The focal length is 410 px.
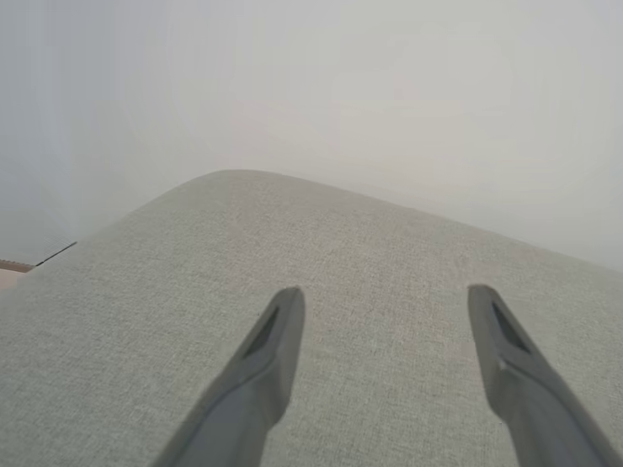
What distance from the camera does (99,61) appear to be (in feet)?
2.373

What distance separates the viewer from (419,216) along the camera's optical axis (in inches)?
17.72

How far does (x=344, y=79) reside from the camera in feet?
1.998

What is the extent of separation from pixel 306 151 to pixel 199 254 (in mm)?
358

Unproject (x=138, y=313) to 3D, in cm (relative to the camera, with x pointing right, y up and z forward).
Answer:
(-11.4, -5.4, 30.3)

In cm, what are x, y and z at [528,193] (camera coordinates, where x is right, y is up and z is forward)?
(33.8, 6.4, 60.1)

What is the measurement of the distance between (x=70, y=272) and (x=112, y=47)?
1.643 ft

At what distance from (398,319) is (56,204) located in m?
0.835

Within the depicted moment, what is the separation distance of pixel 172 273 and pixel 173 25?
0.470 meters

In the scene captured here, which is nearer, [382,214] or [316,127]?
[382,214]

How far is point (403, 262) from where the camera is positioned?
36.9 centimetres

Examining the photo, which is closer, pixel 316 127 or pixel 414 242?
pixel 414 242

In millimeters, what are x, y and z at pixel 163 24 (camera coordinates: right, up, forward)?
(-218, 312, 657)

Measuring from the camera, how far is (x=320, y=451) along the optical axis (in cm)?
22.4

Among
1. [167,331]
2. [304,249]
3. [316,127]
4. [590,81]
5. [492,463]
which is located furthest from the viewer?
[316,127]

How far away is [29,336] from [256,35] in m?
0.495

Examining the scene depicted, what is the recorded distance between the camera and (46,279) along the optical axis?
1.083 ft

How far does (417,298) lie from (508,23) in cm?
41.6

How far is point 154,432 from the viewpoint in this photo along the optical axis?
234 mm

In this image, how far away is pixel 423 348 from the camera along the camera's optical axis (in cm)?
28.2

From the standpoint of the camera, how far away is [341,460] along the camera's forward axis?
22.0cm

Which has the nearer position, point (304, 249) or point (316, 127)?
point (304, 249)

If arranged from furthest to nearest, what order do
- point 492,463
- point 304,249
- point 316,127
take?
point 316,127
point 304,249
point 492,463
